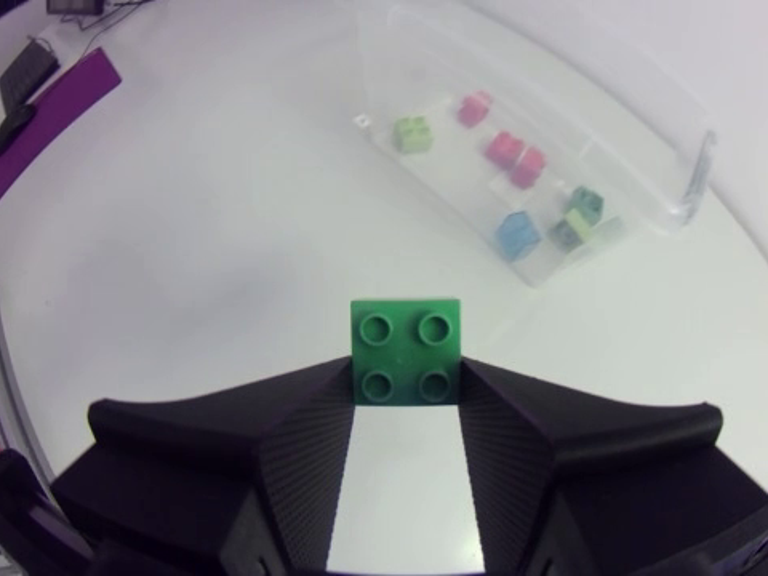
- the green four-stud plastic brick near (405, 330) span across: 3 cm.
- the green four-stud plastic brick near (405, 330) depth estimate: 10 cm.
